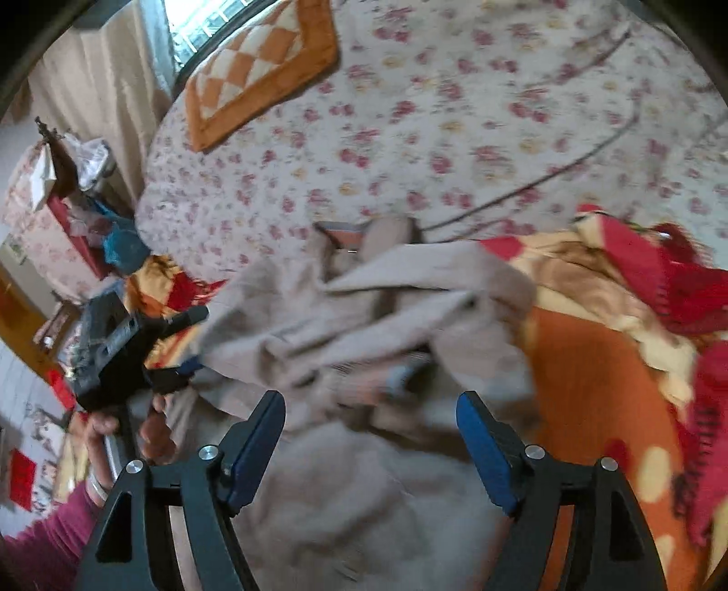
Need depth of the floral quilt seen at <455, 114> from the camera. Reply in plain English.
The floral quilt seen at <455, 114> appears at a camera distance of 27.9 centimeters.

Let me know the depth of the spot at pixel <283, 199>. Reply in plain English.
The distance from the camera to the spot at pixel <283, 199> comes out to 43.6 centimeters.

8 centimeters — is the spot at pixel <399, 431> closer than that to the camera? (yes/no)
No

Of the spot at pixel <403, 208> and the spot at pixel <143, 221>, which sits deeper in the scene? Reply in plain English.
Seen from the camera, of the spot at pixel <403, 208> and the spot at pixel <143, 221> the further one is the spot at pixel <143, 221>.

